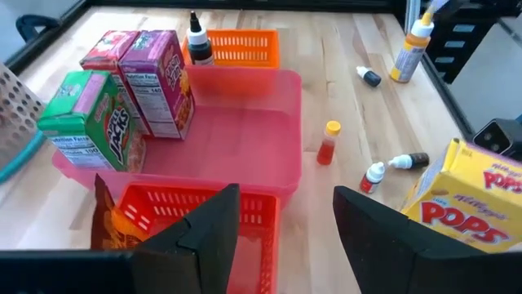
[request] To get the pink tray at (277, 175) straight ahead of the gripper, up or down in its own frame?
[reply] Down.
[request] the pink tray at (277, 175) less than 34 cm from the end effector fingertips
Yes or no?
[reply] Yes.
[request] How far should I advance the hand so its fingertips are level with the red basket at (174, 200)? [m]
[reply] 0.138 m.
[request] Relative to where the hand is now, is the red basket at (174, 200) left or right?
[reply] Left.
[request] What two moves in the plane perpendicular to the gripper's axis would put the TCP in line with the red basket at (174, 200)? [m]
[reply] Left: 0.101 m; down: 0.085 m.
